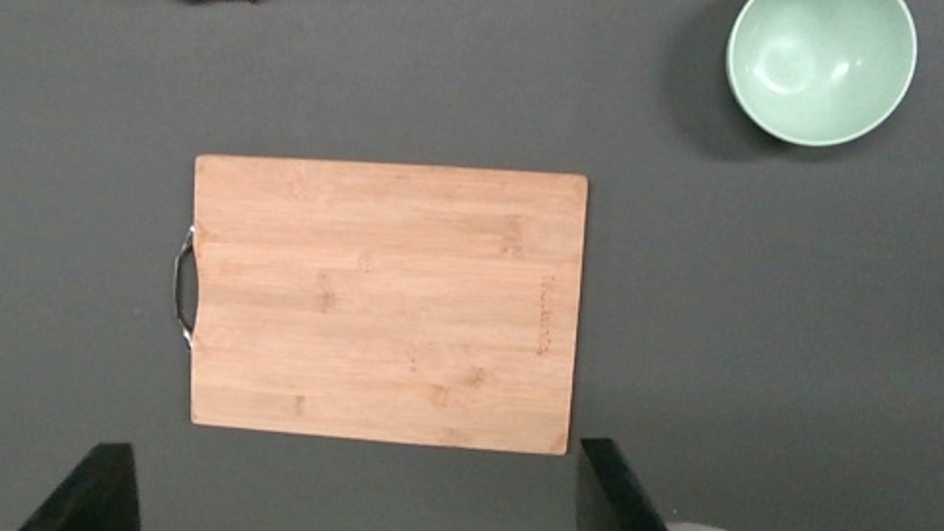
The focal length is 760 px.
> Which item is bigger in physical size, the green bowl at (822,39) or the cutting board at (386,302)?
The cutting board
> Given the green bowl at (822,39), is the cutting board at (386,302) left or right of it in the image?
Left
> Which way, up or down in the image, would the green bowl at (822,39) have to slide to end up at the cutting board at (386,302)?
Down
